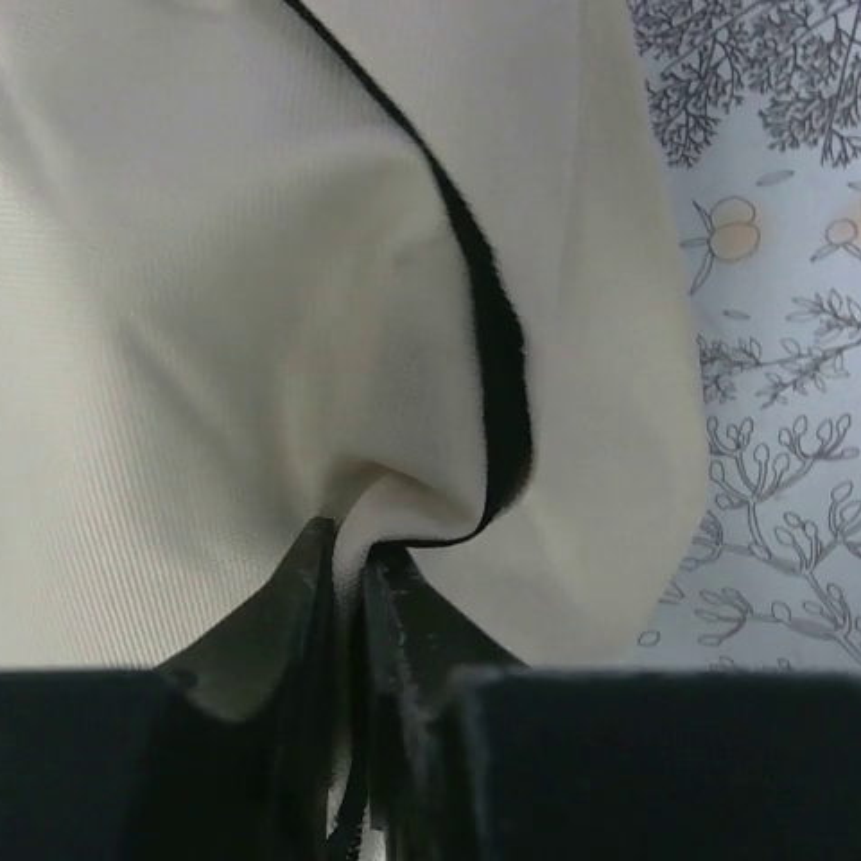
From the hand's current position, the cream fabric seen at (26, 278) is to the left.
Moving straight along its axis, the tool tip reaches the level of the cream fabric after 2.8 cm.
